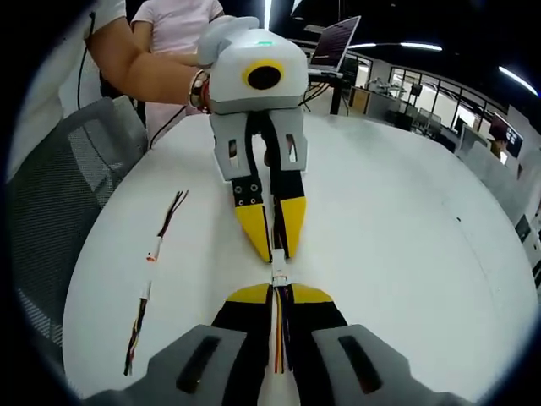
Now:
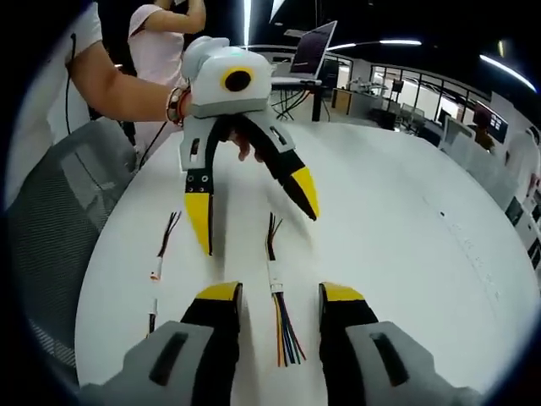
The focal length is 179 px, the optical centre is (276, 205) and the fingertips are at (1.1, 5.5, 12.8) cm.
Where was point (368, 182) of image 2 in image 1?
[386, 179]
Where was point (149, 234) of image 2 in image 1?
[151, 212]
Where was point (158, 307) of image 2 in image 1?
[151, 291]
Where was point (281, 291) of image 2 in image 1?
[284, 285]
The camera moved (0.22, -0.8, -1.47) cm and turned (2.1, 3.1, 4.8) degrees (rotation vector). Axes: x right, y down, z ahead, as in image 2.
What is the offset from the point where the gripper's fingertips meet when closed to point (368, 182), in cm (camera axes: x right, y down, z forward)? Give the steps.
In image 1: (386, 179)
Lens distortion: too large to triangulate
Estimated depth ≈ 29.2 cm
Right of the camera ≈ 16.8 cm
Down from the camera ≈ -4.3 cm
Offset = (right, down, depth) − fingertips = (16.8, -4.3, 29.2) − (1.1, 5.5, 12.8) = (15.7, -9.8, 16.4) cm
Between the fingers? no
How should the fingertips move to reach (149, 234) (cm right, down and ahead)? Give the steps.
In image 1: (151, 212)
Lens distortion: too large to triangulate
Estimated depth ≈ 18.7 cm
Right of the camera ≈ -16.4 cm
Down from the camera ≈ 3.7 cm
Offset = (right, down, depth) − fingertips = (-16.4, 3.7, 18.7) − (1.1, 5.5, 12.8) = (-17.5, -1.8, 5.9) cm
Between the fingers? no
